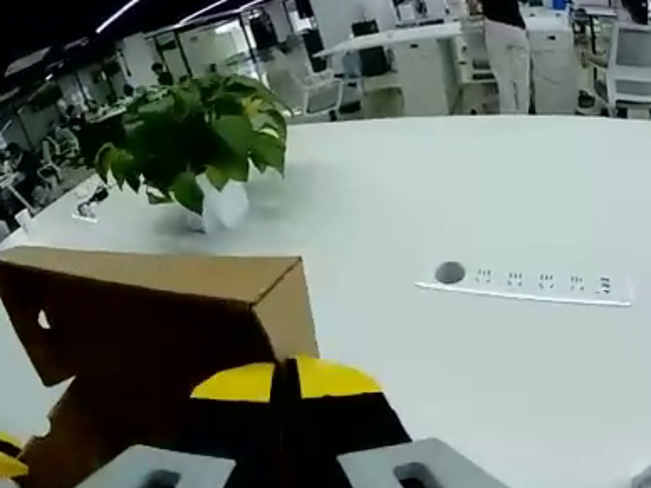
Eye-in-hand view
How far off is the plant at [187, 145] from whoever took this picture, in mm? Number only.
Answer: 529
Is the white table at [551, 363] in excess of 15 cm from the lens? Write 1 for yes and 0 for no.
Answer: 1
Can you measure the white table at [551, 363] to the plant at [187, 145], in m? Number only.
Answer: 0.587
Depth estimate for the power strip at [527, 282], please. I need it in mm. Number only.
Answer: 383
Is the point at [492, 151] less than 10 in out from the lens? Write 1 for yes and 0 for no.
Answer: 0
